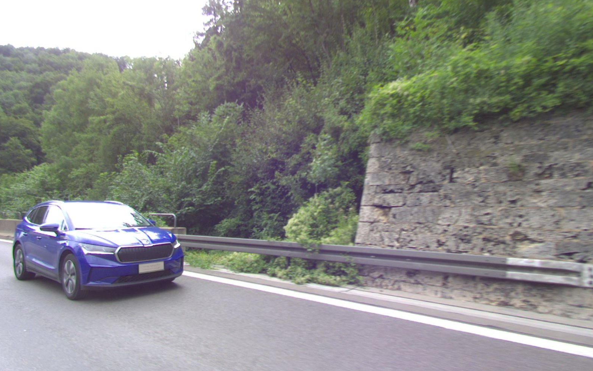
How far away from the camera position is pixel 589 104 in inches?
228

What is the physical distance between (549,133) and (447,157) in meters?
1.53

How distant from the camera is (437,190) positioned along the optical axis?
21.8 feet

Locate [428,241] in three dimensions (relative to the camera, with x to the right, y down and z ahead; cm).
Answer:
(224, 93, 634)

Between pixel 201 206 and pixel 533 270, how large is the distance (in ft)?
38.6

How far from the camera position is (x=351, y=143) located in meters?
10.9

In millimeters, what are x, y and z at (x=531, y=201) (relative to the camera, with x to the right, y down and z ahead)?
(3520, 232, 5659)

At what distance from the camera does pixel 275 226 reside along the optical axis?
488 inches

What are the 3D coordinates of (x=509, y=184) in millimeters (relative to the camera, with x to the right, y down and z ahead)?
(3329, -7, 5908)

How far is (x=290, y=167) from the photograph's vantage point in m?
12.4

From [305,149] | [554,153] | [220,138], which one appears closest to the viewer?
[554,153]

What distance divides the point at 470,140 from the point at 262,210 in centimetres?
864

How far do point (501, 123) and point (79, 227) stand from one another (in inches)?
325

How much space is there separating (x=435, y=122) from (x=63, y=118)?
39.6 meters

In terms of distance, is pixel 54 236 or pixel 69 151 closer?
pixel 54 236

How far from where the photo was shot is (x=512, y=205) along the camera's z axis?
19.1 ft

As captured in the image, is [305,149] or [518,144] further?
[305,149]

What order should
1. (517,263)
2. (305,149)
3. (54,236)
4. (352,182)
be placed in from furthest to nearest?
(305,149), (352,182), (54,236), (517,263)

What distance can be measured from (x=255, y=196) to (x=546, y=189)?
32.4 ft

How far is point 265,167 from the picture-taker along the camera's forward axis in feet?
45.0

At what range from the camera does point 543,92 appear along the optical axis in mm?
6020

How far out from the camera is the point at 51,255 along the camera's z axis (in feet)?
22.8
